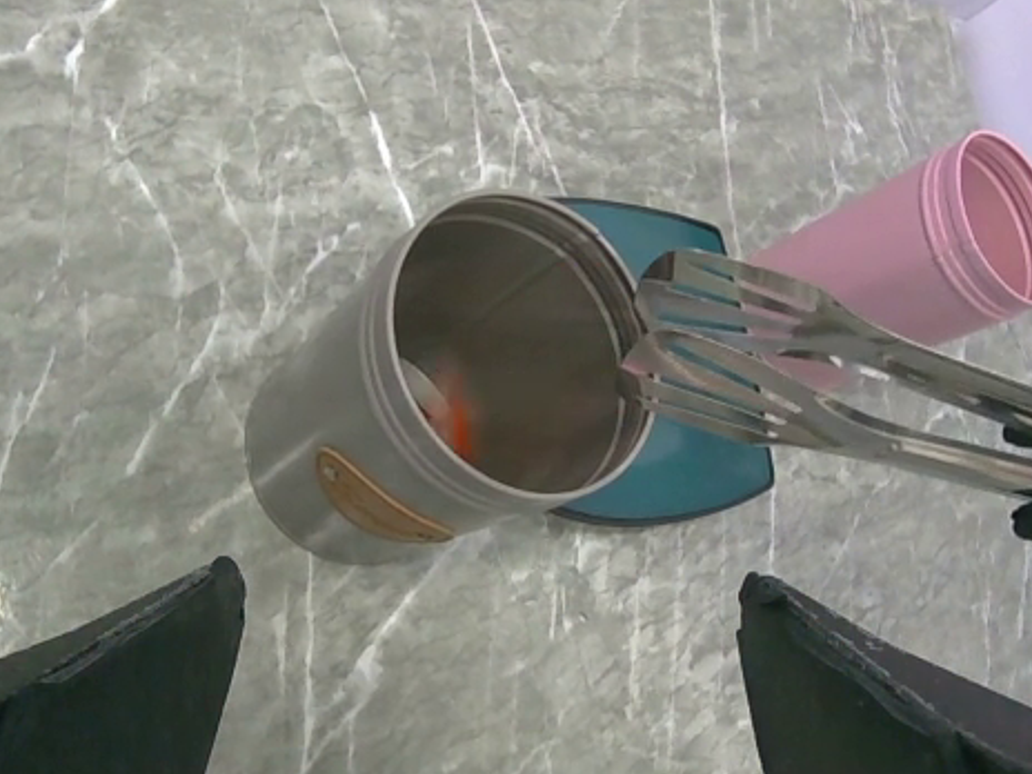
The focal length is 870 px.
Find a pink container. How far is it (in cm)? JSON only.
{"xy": [948, 252], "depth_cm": 45.5}
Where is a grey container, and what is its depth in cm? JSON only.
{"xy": [503, 285], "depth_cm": 34.4}
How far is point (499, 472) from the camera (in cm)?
39.2
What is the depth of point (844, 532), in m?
0.583
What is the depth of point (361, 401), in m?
0.275
